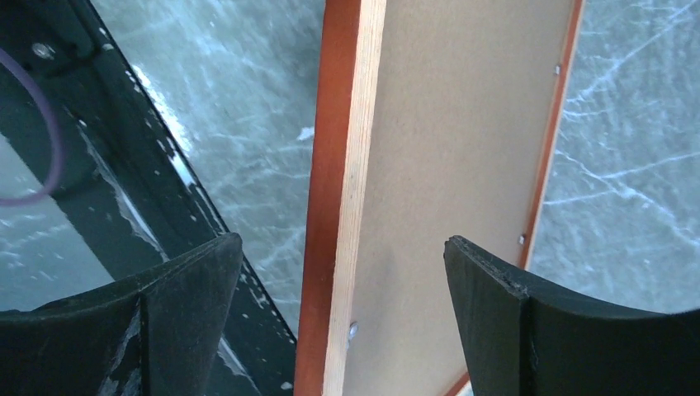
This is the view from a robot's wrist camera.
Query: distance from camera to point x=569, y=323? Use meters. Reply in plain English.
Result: Point x=569, y=323 lies at roughly 0.061 meters from the camera.
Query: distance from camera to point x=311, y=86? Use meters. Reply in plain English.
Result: Point x=311, y=86 lies at roughly 0.343 meters from the camera.
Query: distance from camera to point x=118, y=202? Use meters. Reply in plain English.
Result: Point x=118, y=202 lies at roughly 0.331 meters from the camera.
